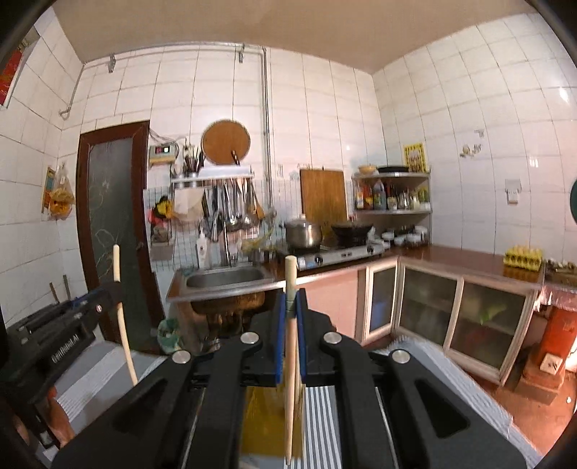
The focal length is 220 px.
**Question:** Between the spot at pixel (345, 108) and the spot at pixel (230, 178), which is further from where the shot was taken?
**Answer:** the spot at pixel (345, 108)

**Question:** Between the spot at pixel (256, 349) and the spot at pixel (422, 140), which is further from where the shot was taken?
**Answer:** the spot at pixel (422, 140)

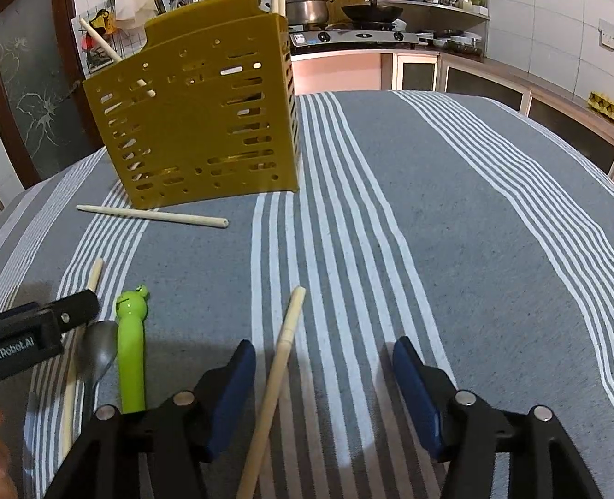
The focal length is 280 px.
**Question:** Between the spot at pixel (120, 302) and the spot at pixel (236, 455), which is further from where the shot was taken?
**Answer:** the spot at pixel (120, 302)

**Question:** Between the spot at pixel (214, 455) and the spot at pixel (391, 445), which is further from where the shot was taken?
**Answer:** the spot at pixel (391, 445)

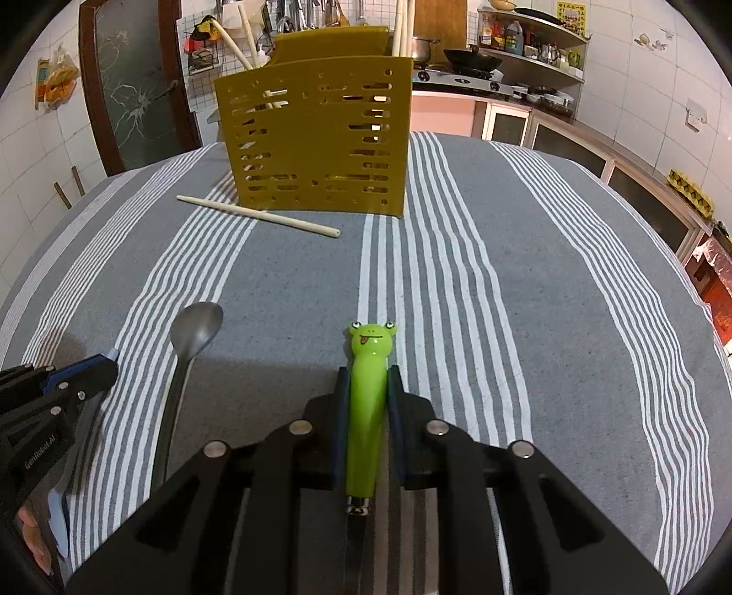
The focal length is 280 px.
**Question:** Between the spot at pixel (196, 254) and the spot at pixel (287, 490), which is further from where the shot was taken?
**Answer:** the spot at pixel (196, 254)

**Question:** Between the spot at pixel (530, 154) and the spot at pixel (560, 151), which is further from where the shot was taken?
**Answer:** the spot at pixel (560, 151)

